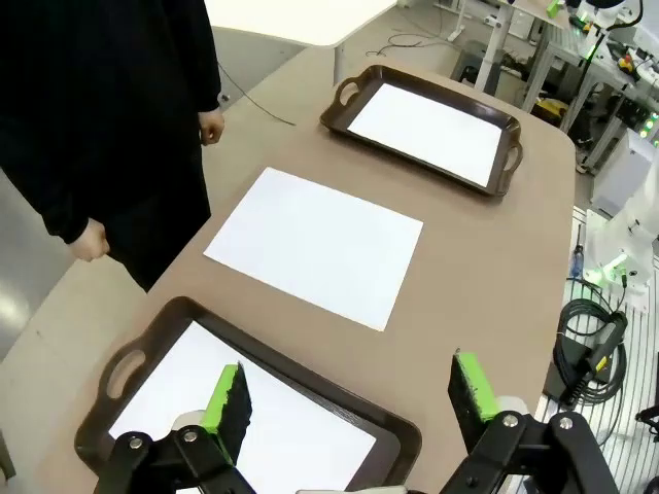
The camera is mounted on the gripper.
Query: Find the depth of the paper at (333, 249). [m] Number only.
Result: 0.584
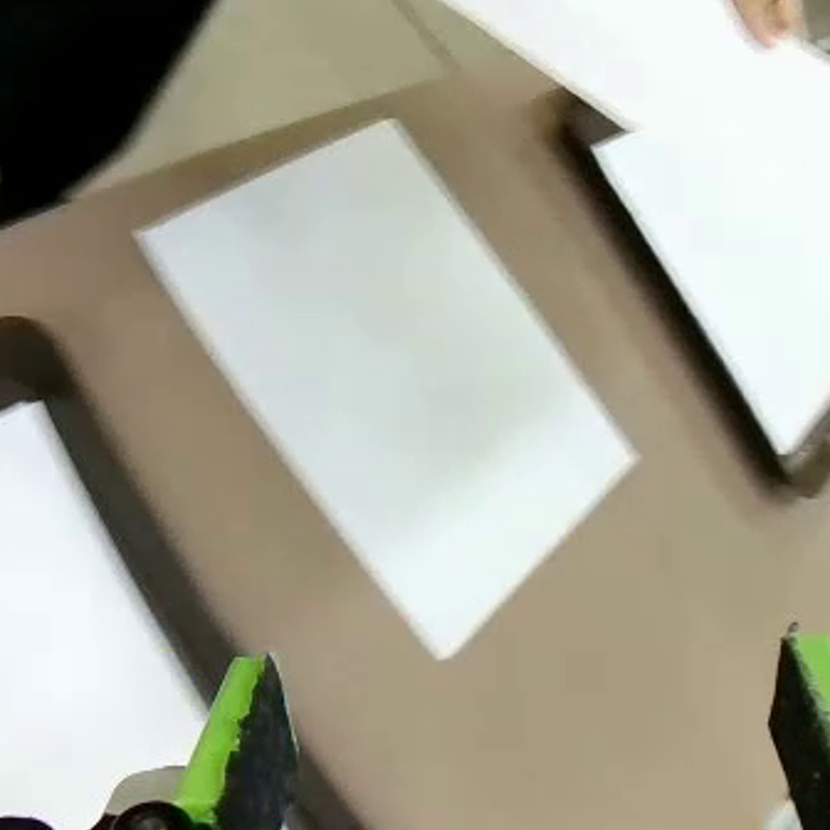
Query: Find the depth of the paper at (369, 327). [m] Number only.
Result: 0.537
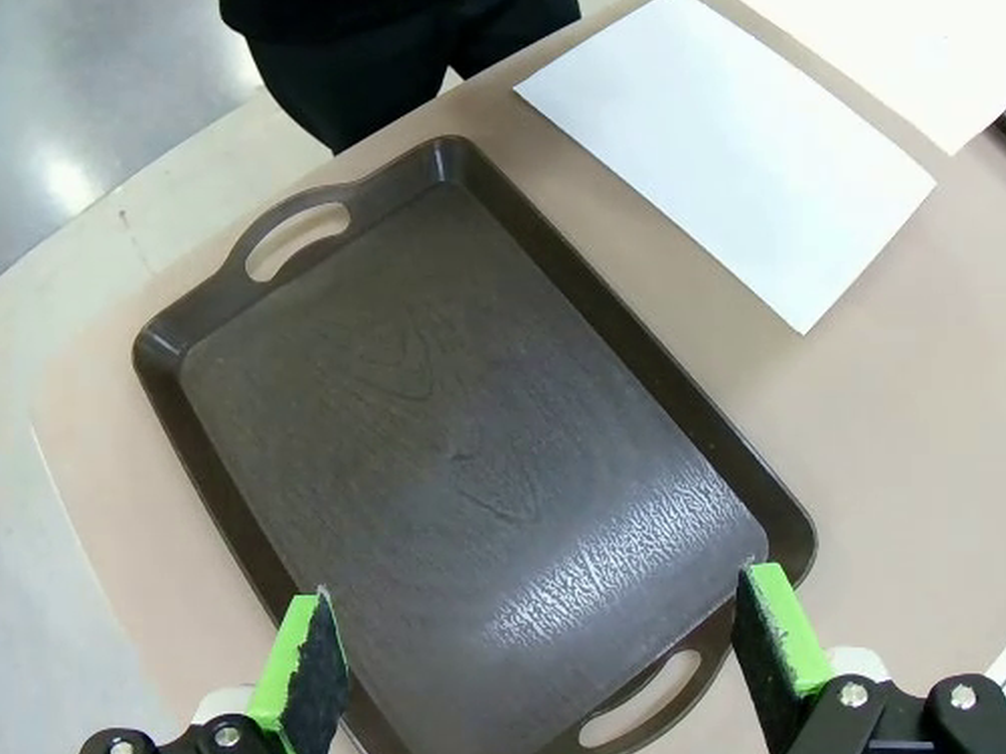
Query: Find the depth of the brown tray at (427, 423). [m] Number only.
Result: 0.460
